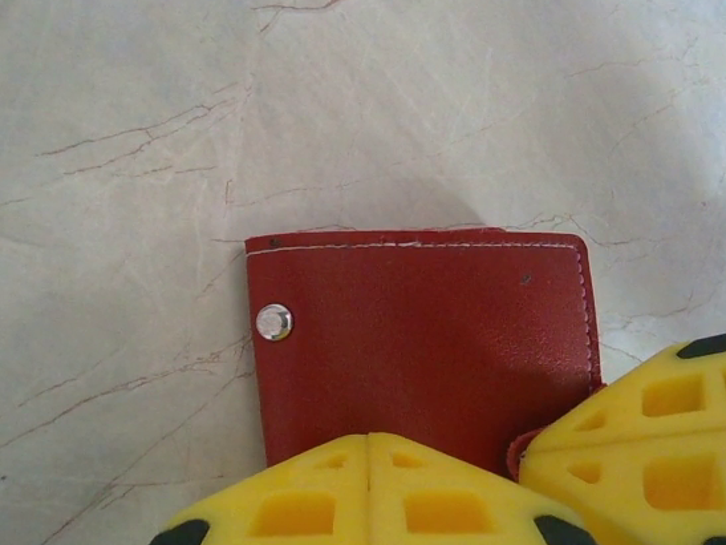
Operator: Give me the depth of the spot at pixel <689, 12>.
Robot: It's 21.3 cm away.
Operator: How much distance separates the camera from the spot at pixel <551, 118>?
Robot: 15.7 cm or so.
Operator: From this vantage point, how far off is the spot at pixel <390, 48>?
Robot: About 13.0 cm from the camera.
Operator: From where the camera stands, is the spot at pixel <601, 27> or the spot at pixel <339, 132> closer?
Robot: The spot at pixel <339, 132> is nearer.
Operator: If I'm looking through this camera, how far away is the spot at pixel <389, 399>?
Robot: Looks like 10.0 cm.
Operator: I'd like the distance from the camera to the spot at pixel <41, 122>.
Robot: Estimated at 8.9 cm.
